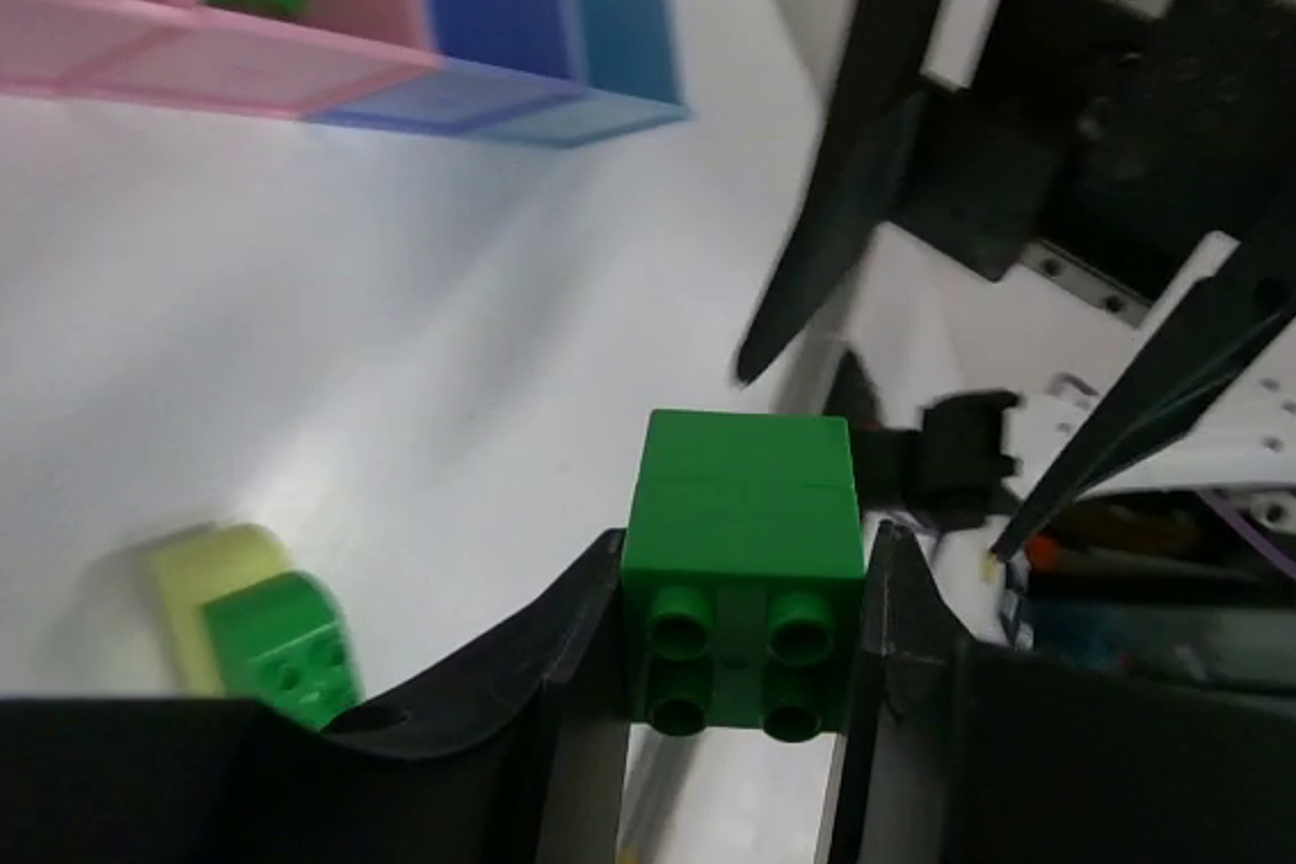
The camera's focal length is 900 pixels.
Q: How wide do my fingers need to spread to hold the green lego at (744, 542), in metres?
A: 0.032 metres
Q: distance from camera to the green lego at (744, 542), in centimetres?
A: 12.4 centimetres from the camera.
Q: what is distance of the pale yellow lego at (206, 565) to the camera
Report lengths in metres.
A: The pale yellow lego at (206, 565) sits about 0.264 metres away.
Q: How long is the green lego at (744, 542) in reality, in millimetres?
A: Around 47 millimetres, longest side.
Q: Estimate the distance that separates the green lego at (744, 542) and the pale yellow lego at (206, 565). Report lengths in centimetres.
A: Just about 21.1 centimetres.
